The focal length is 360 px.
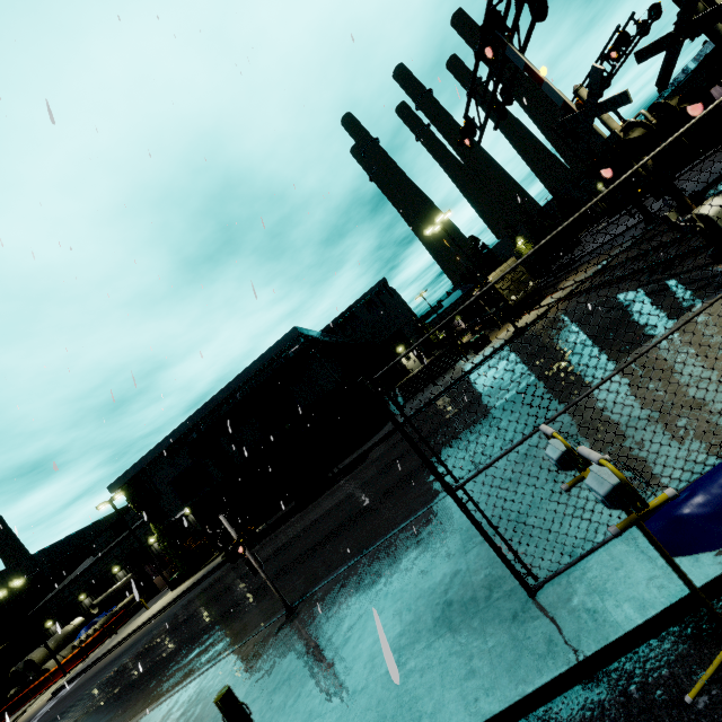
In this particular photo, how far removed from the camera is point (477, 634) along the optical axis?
4121mm

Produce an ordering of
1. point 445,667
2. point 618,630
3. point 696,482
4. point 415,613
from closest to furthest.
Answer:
point 618,630 → point 696,482 → point 445,667 → point 415,613

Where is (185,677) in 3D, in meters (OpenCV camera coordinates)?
(-5.18, 9.35, 10.66)

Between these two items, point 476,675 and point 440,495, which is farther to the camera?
point 440,495

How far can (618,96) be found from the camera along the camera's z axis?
6.77 m

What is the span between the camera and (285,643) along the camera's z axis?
733 cm

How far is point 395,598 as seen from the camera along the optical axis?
5.96m

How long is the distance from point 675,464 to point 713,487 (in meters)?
1.06

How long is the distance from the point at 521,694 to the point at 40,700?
163 feet

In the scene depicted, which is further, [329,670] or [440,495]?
[440,495]

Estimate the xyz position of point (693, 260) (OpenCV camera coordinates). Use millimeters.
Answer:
(10159, -3087, 11039)

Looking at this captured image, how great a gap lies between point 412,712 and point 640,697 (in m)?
2.25

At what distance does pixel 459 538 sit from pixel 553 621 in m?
2.63

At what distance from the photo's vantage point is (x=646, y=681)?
278 centimetres

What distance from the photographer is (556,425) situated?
736 centimetres

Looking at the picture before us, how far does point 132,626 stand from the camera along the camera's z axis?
97.1 ft

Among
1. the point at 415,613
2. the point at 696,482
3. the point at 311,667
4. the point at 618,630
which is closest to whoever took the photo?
the point at 618,630

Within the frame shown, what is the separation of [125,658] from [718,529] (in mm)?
28564

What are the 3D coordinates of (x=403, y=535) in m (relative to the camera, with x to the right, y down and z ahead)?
(0.93, 3.83, 7.94)

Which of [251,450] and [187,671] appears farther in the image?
[251,450]

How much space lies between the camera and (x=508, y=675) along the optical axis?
344 centimetres

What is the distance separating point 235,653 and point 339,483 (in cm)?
1318

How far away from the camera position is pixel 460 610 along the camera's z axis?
464 cm
